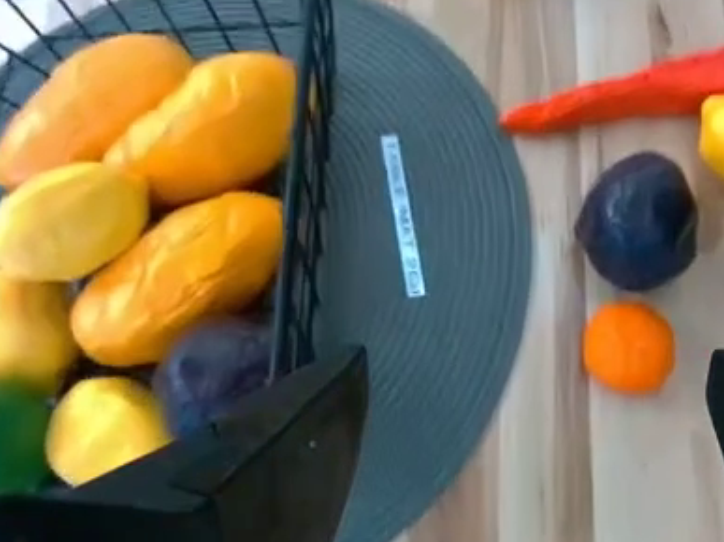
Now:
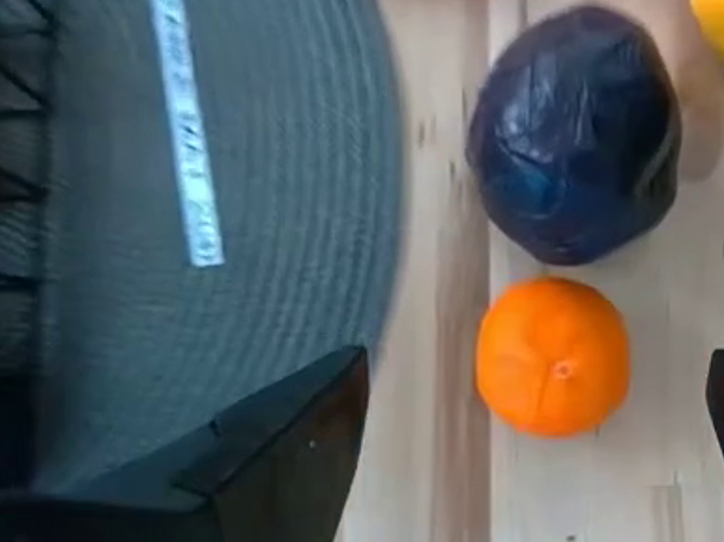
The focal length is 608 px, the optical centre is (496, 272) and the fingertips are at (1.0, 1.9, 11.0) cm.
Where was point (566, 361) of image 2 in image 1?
[640, 342]
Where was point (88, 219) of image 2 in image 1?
[345, 268]
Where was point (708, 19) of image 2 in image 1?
[710, 158]
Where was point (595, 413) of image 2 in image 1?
[657, 374]
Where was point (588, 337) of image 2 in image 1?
[651, 329]
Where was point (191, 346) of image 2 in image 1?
[405, 342]
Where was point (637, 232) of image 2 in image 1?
[676, 274]
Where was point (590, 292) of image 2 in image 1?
[650, 306]
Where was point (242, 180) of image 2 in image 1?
[437, 246]
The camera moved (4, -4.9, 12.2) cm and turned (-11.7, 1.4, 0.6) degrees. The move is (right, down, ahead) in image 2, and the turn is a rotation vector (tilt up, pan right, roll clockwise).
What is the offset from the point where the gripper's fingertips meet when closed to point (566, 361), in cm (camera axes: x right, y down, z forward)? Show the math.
In image 1: (640, 342)
Lens distortion: small
Without the rotation = (640, 342) rotated by (11.7, -1.4, -0.6) degrees = (624, 216)
Disparity in y = 216 − 361 = -145 px
Pixels from centre = 216 − 272 = -56 px
Depth = (focal length × move down − pixels from centre × move ahead) ÷ disparity = (608 × (-4.9) − (-56) × 12.2) ÷ (-145) = (-2979.2 − (-683.2)) ÷ (-145) = -2296 ÷ (-145) = 15.8 cm
Right of the camera = (x − centre x) × depth ÷ focal length = (566 − 496) × 15.8 ÷ 608 = 1.8 cm
Down from the camera = (y − centre y) × depth ÷ focal length = (361 − 272) × 15.8 ÷ 608 = 2.3 cm
Offset = (right, down, depth) − fingertips = (1.8, 2.3, 15.8) − (1.0, 1.9, 11.0) = (0.8, 0.4, 4.8) cm
Would the fingertips close on that exact spot? no
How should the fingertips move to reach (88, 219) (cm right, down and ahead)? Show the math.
In image 1: (345, 268)
Lens distortion: small
Without the rotation = (345, 268) rotated by (11.7, -1.4, -0.6) degrees = (325, 143)
Disparity in x = 325 − 88 = 237 px
Pixels from centre = 325 − 496 = -171 px
Depth = (focal length × move right − pixels from centre × move ahead) ÷ disparity = (608 × 4 − (-171) × 12.2) ÷ 237 = (2432 − (-2086.2)) ÷ 237 = 4518.2 ÷ 237 = 19.1 cm
Right of the camera ≈ -13.0 cm
Down from the camera ≈ -1.7 cm
Offset = (right, down, depth) − fingertips = (-13.0, -1.7, 19.1) − (1.0, 1.9, 11.0) = (-14.0, -3.6, 8.1) cm
Would the fingertips close on that exact spot? no
